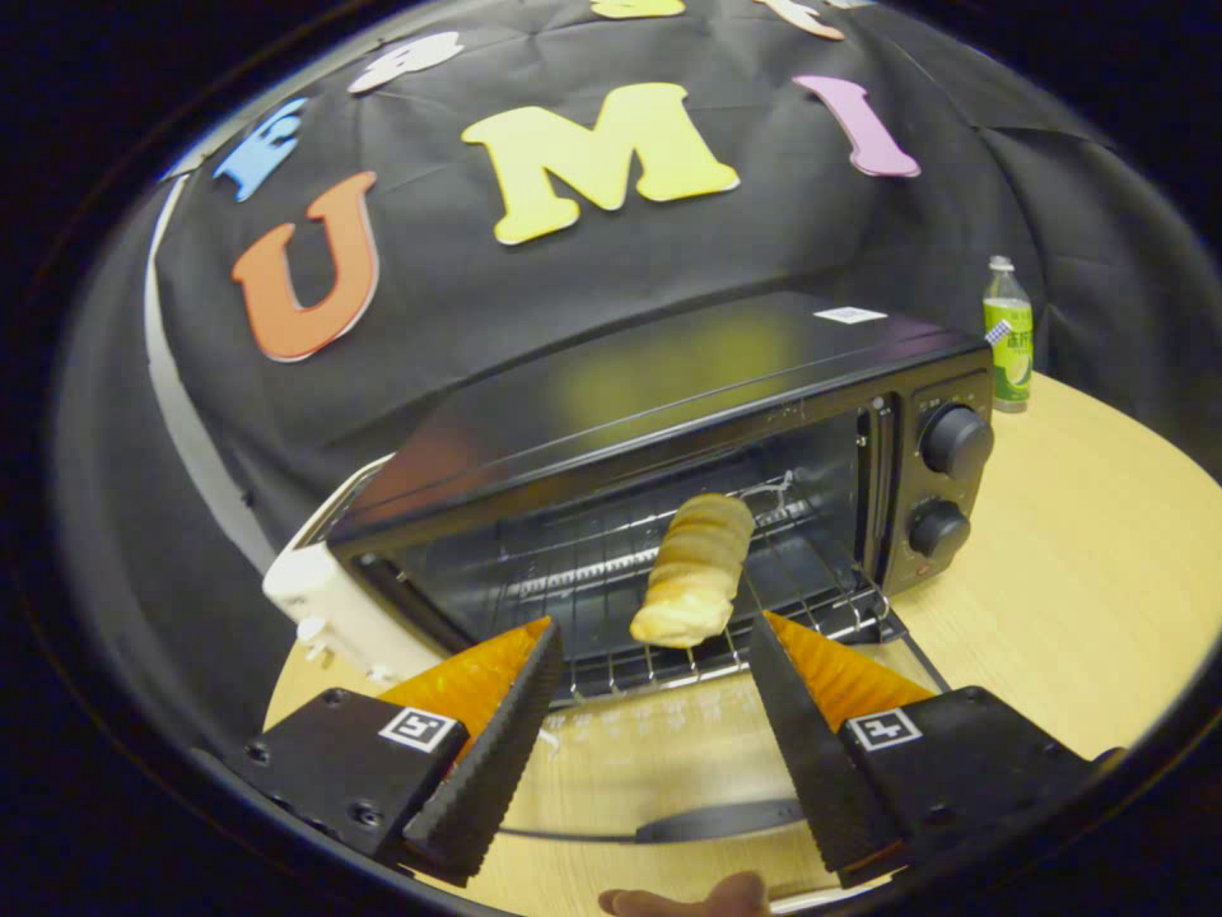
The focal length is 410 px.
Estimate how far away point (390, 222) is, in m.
0.36
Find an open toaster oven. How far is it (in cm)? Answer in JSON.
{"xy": [651, 433], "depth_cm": 13.1}
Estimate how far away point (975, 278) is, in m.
0.52
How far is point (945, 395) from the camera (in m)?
0.14
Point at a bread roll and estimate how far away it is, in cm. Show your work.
Pixel: (696, 569)
Endpoints: (655, 558), (737, 588)
Size in pixels = √((737 − 655)² + (588 − 558)²) = 87 px
True size ≈ 4.1 cm
Distance = focal length × true size / size in pixels = 410 × 4.1 / 87 = 19.3 cm
